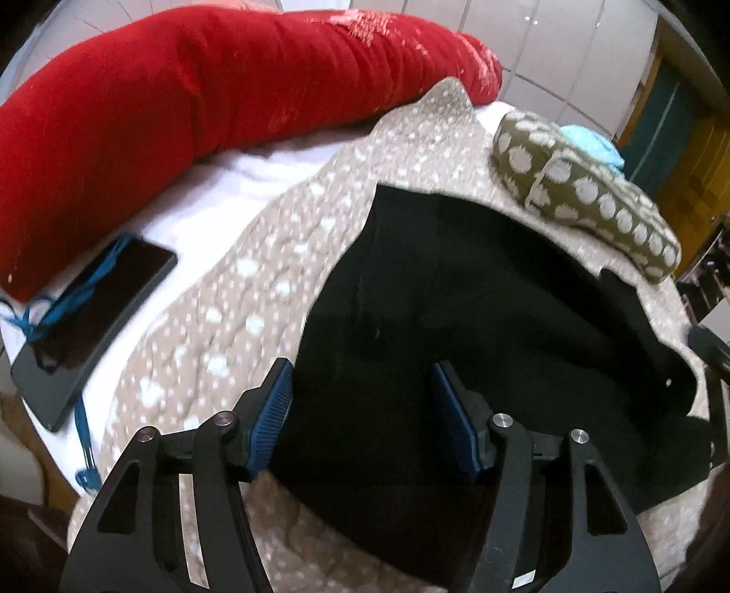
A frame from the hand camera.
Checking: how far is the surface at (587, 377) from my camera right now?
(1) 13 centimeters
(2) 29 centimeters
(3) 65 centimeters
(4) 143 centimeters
(1) 13 centimeters
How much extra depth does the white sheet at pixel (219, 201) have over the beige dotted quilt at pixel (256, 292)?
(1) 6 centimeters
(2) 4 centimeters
(1) 6 centimeters
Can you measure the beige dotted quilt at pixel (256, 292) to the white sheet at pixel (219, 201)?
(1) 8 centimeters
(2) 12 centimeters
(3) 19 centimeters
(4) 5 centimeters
(2) 12 centimeters
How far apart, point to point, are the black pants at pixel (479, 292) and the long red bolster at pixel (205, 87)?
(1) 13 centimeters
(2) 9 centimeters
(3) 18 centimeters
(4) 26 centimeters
(4) 26 centimeters
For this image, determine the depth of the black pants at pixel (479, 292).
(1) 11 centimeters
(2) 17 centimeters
(2) 17 centimeters
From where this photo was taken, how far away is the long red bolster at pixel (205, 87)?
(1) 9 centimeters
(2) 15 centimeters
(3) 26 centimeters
(2) 15 centimeters
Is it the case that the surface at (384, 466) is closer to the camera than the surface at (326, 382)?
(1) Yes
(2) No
(1) Yes
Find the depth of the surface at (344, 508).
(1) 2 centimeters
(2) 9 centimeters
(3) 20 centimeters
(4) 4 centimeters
(2) 9 centimeters
